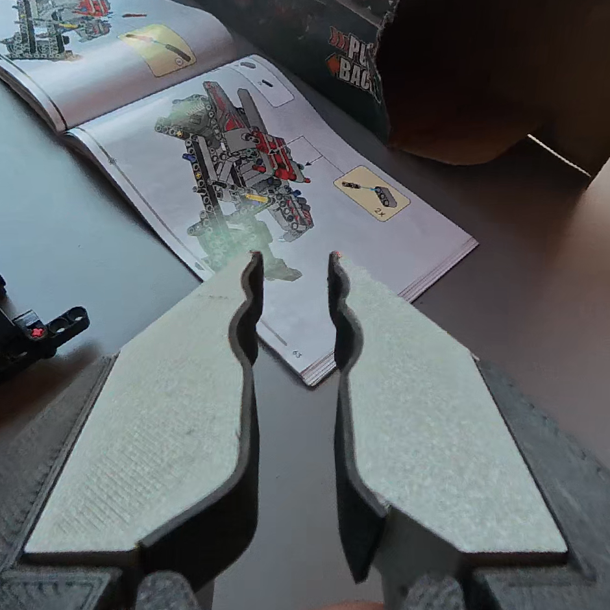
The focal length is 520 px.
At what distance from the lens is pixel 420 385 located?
90mm

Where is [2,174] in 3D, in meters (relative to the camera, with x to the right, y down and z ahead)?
(-0.152, -0.065, 0.261)

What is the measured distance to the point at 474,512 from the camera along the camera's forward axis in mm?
69

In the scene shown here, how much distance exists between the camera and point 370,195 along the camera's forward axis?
0.286 meters

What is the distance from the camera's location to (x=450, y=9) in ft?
1.035

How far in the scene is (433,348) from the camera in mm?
99

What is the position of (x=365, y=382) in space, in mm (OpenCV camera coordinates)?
(10, 13, 90)

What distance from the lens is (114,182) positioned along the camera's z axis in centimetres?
25.4

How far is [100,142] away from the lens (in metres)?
0.259

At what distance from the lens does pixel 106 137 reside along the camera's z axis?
0.262 m

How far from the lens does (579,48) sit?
282mm
